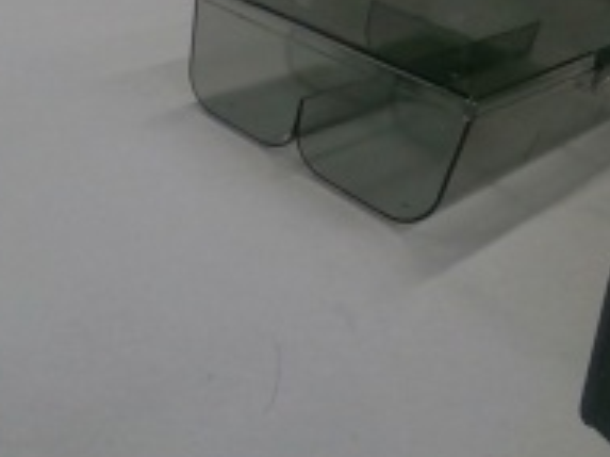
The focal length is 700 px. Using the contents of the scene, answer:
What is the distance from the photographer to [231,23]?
0.265 metres

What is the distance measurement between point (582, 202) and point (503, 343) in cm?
10.2

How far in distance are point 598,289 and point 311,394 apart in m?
0.114

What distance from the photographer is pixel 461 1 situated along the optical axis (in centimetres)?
37.6

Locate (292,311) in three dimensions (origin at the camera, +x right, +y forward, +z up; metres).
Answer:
(-0.004, 0.201, -0.024)

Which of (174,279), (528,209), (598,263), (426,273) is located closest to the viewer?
(174,279)

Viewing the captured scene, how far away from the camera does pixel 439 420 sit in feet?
0.587

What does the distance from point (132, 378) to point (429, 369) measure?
0.080 m

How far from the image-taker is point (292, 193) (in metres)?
0.254

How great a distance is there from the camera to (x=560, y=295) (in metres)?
0.234

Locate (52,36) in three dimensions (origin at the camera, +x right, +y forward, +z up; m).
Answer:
(-0.125, 0.335, 0.096)

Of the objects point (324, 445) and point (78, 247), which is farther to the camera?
point (78, 247)

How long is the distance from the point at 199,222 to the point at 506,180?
130mm

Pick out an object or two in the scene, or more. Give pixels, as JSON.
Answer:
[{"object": "box", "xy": [435, 68]}]

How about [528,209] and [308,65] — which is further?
[528,209]

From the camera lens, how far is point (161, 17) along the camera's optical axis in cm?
38.1

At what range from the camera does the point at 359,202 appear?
25.7cm

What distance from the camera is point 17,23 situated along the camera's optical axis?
340 millimetres
